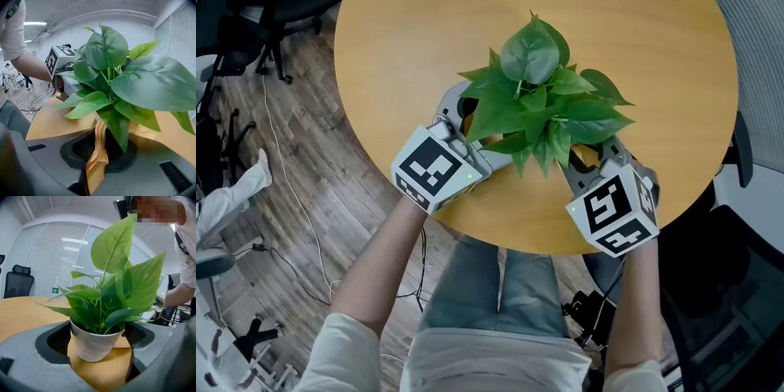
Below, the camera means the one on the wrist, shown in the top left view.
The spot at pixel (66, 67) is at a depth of 0.122 m.
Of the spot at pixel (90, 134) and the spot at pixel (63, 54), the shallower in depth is the spot at pixel (90, 134).
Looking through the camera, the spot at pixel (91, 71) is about 0.079 m away.
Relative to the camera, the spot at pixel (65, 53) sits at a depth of 0.114 m.
